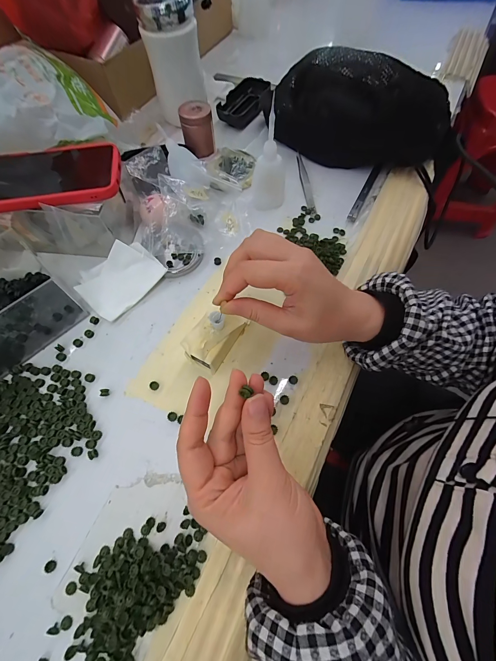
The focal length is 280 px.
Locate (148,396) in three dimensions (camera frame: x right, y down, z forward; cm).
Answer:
(-10.0, 6.7, 28.5)

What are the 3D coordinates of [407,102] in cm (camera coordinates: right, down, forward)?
(19.0, -27.1, 33.6)

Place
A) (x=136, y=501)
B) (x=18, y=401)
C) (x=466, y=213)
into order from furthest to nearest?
(x=466, y=213) > (x=18, y=401) > (x=136, y=501)

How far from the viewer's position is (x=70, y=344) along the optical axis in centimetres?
31.0

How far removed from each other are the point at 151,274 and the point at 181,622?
12.49 inches

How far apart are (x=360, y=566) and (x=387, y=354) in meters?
0.155

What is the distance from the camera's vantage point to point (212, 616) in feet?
0.685

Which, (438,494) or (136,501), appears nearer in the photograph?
(438,494)

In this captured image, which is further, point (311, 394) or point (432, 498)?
point (311, 394)

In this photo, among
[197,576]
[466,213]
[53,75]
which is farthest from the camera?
[466,213]

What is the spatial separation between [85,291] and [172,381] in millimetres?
150

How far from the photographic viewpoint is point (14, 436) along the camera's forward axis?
26.7 cm

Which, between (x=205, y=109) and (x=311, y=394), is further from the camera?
(x=205, y=109)

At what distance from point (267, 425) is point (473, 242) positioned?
1.702 meters

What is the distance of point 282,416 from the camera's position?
0.275m

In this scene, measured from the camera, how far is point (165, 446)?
265 mm

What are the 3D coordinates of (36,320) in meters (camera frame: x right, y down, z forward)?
(-0.239, -0.011, 0.318)

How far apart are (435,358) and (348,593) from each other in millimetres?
209

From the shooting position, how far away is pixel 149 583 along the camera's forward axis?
0.215 m

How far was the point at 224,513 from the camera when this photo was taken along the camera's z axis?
0.171 m

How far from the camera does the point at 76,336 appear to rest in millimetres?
313

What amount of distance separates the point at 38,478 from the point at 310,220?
0.409 meters

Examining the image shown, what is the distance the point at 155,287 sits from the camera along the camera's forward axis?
0.339m
